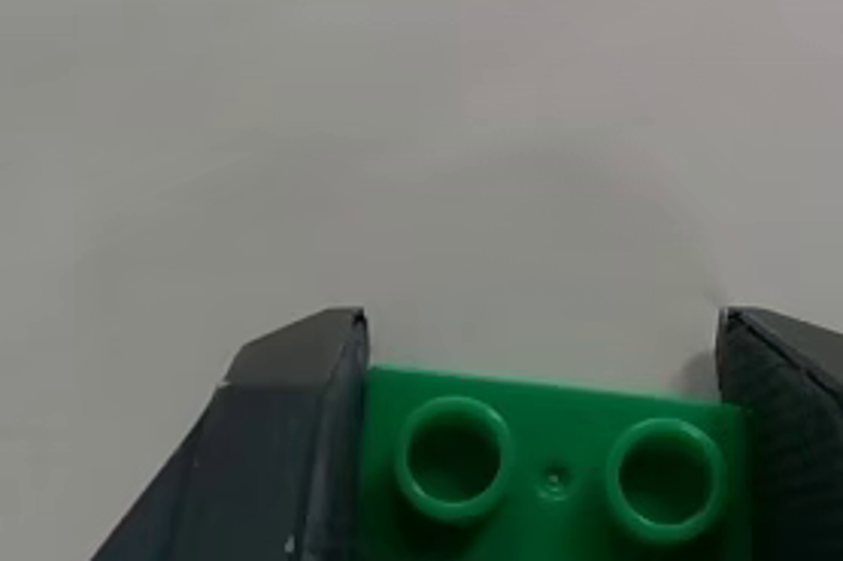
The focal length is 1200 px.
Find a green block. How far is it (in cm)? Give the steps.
Location: (614, 492)
Opposite edges: (363, 466), (746, 509)
Apparent size = sqrt((746 - 363)**2 + (509 - 466)**2) = 385 px
Actual size ~ 3.1 cm
Distance from the camera = focal length * actual size / apparent size = 1200 * 3.1 / 385 = 9.7 cm
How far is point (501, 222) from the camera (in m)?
0.116
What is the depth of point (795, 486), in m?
0.094
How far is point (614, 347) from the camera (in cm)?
10.8
